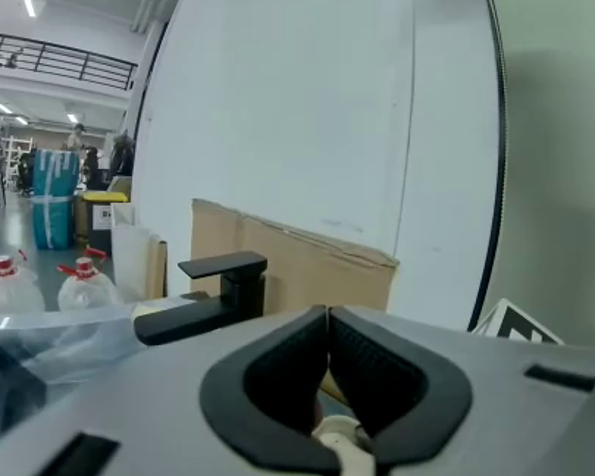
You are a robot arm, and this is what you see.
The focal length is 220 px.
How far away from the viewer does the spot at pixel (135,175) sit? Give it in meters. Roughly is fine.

1.72m

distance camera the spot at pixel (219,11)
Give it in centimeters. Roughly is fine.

64cm

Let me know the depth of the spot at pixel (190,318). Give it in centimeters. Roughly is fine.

23cm

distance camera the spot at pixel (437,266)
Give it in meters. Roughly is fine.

0.20m

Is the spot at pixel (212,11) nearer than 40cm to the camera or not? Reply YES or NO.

NO

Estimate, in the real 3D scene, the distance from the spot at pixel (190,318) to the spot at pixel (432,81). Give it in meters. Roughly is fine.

0.37m

